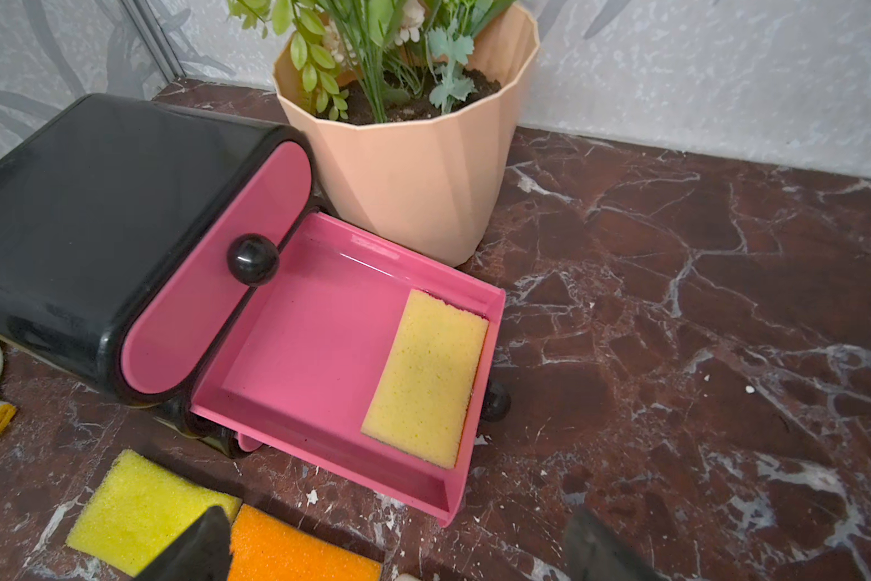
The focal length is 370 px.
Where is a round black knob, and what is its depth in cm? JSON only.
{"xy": [252, 250], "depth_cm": 22.4}
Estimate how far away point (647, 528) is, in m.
0.265
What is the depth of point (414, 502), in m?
0.242
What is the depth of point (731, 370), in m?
0.311
